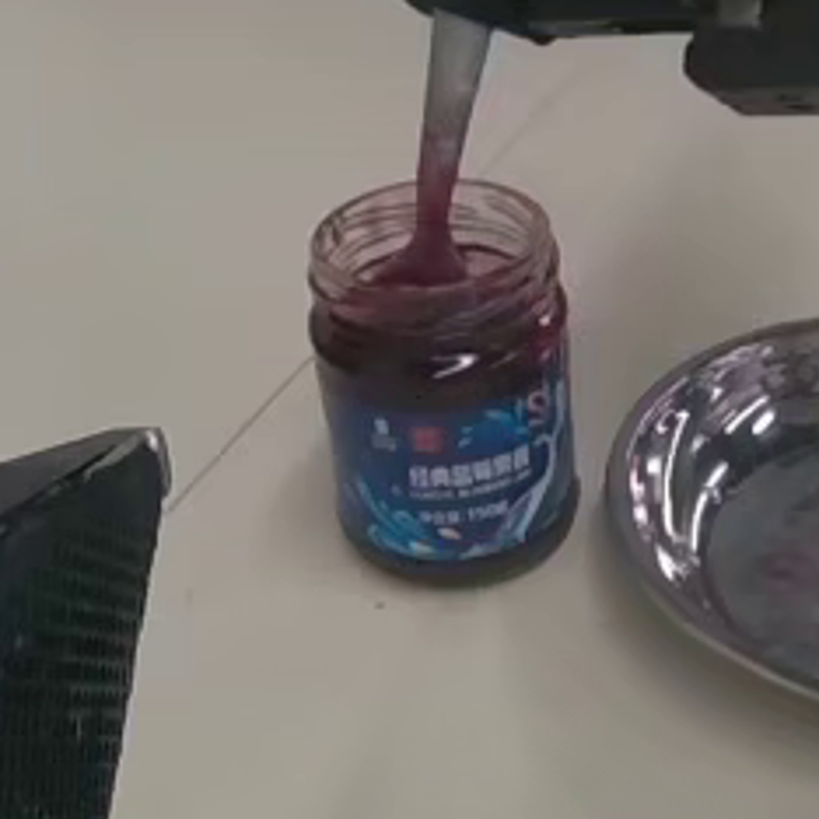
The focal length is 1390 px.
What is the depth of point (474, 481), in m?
0.314
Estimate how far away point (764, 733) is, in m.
0.282
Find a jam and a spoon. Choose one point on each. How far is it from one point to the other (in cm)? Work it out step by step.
Jam: at (428, 253), depth ≈ 29.9 cm
Spoon: at (449, 127), depth ≈ 30.2 cm
Gap in the image plane ≈ 2.8 cm
Depth gap = 30.2 − 29.9 = 0.3 cm
Straight-line distance = √(gap in the image plane² + depth gap²) = √(2.8² + 0.3²) = 2.8 cm
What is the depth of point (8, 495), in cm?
8.0
